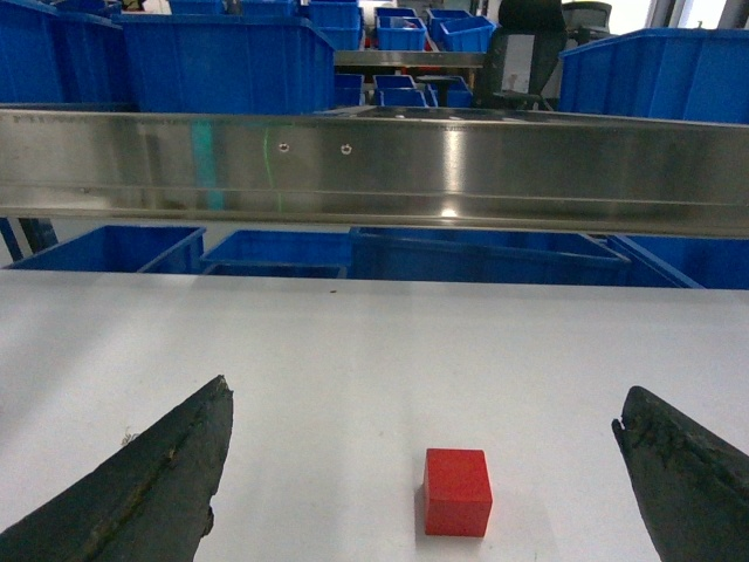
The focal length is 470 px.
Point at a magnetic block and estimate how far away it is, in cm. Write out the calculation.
Position in the image: (458, 491)
Endpoints: (424, 493), (492, 493)
Span in the image = 492 − 424 = 68 px
True span ≈ 3.8 cm
Depth = focal length × true span ÷ span in the image = 470 × 3.8 ÷ 68 = 26.3 cm
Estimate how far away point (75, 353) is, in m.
0.410
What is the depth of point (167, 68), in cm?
86.2
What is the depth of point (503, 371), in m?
0.400
